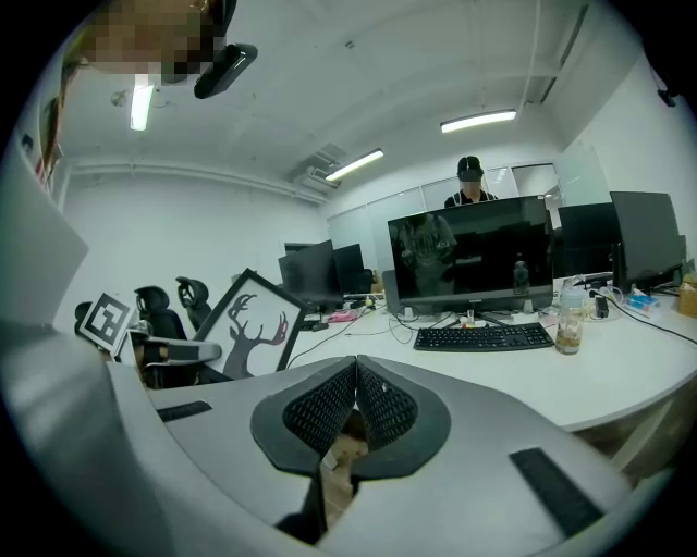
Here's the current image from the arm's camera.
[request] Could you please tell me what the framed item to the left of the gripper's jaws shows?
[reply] It shows a dark silhouette of a deer's head with antlers on a white background.
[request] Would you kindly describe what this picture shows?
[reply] A wide-angle view over a gripper shows a white-walled office with computer screens on white desks, some black chairs, and a person wearing a dark cap in the background.
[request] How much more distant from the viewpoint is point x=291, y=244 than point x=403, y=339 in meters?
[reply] Roughly 2.93m farther from the camera.
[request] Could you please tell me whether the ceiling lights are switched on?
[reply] Yes, the ceiling lights are on.
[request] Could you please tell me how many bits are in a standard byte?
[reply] Eight bits
